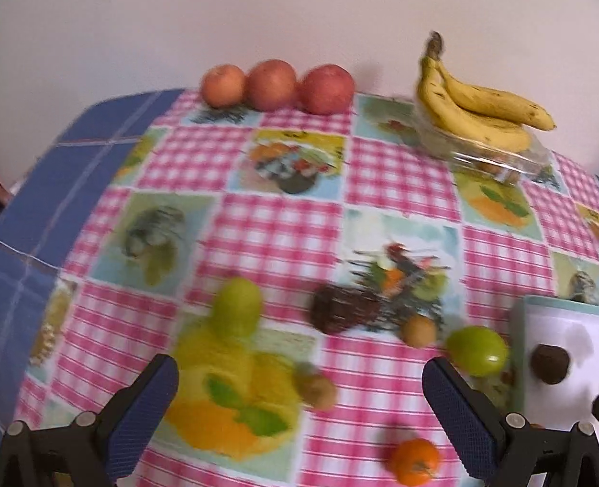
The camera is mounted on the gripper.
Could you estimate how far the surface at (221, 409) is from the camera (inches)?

Approximately 7.3 inches.

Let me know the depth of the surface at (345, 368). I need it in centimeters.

That's 20.4 centimeters.

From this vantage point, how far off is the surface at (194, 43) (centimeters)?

Roughly 39.5 centimeters from the viewpoint.

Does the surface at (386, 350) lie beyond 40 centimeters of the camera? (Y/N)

N

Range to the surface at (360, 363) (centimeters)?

I'd estimate 20.6 centimeters.

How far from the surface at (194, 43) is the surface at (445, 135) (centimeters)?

Around 42.0 centimeters.

